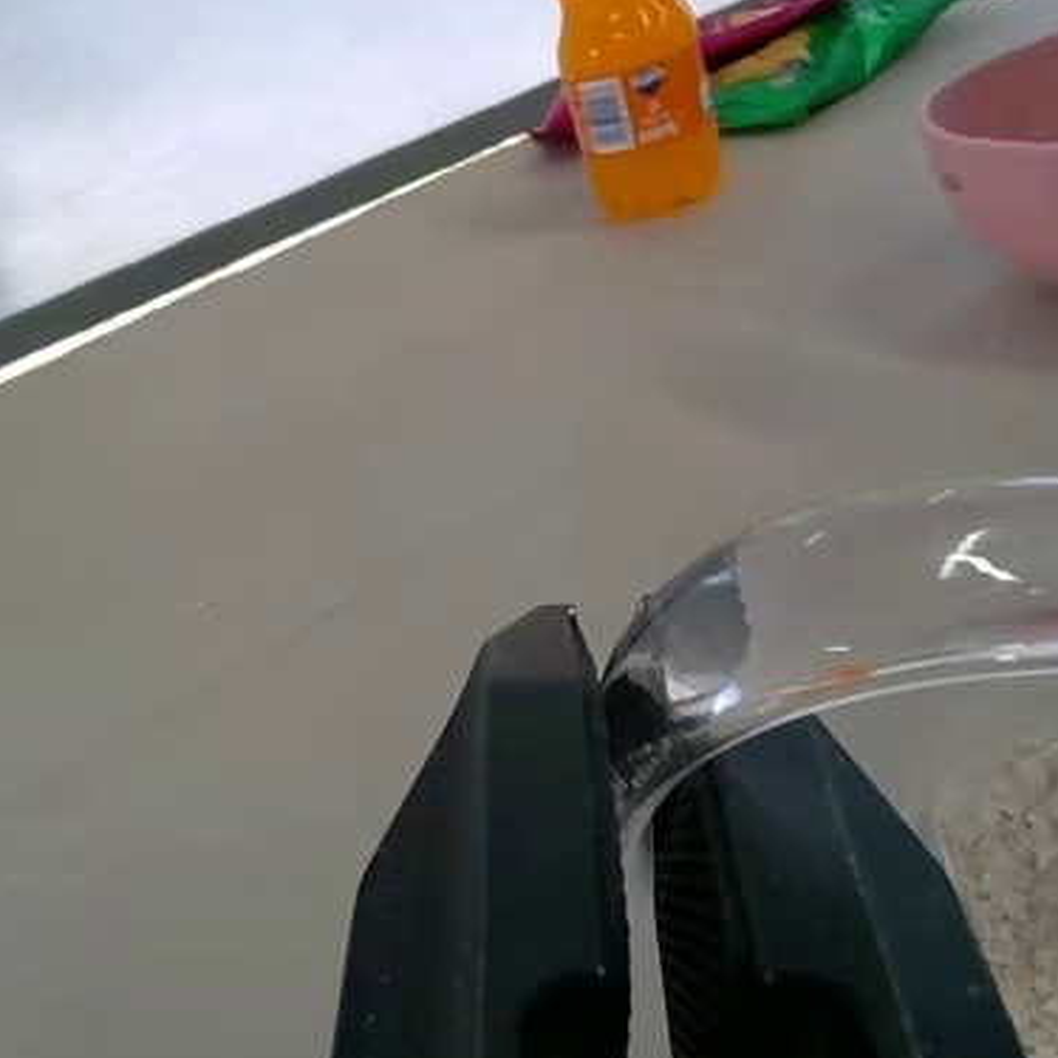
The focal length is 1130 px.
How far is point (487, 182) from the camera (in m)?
0.641
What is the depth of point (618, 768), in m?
0.078
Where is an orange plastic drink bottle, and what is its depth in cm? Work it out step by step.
Pixel: (635, 74)
Endpoints: (561, 44), (694, 17)
Size in the image = √((694 - 561)² + (44 - 17)²) = 136 px
Physical size ≈ 5.6 cm
Depth = focal length · physical size / size in the image = 1130 · 5.6 / 136 = 46.5 cm
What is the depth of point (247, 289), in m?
0.589
